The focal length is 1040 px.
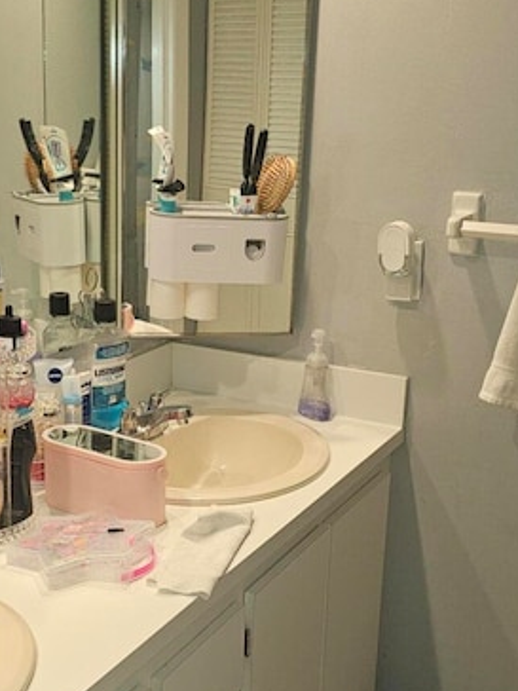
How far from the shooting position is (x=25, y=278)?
1.85 m

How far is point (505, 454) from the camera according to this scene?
2.09m

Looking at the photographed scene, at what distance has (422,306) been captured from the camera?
210cm

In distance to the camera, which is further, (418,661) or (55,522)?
(418,661)

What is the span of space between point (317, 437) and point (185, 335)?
43 centimetres

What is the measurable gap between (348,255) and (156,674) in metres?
1.04

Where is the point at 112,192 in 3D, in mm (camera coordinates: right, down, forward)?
(-290, -301, 2053)

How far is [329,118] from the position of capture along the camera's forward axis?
211cm

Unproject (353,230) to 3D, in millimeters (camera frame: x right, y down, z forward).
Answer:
(188, -230, 2134)

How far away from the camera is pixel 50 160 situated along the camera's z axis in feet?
6.16

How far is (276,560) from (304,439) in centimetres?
39

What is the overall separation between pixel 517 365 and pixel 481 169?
371 millimetres

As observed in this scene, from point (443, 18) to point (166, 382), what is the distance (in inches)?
37.5

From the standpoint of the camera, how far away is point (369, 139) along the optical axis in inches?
82.0

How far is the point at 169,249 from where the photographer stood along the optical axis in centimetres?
198

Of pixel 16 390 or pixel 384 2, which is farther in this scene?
pixel 384 2

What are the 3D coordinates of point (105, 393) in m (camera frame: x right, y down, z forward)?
(-0.27, 0.09, 1.81)

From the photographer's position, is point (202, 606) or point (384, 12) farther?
point (384, 12)

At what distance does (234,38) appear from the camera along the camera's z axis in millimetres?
2074

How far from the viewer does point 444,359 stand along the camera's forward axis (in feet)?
6.89

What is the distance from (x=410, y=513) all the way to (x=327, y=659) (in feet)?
1.25
